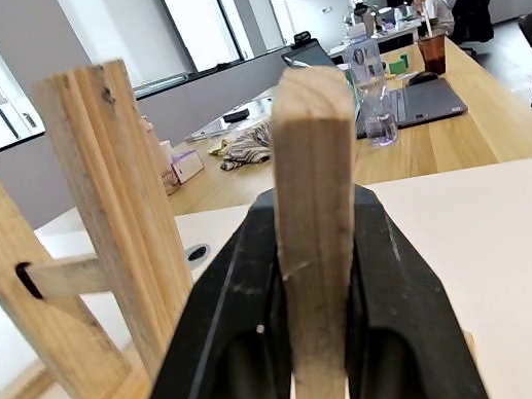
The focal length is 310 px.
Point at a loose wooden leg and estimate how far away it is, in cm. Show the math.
Position in the image: (313, 233)
Edges: (277, 242), (353, 242)
Span in pixels = 353 − 277 = 76 px
Real span ≈ 1.4 cm
Depth = focal length × real span / span in pixels = 310 × 1.4 / 76 = 5.7 cm
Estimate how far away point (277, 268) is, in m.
0.062
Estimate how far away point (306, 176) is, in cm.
5.5
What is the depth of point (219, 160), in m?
0.916
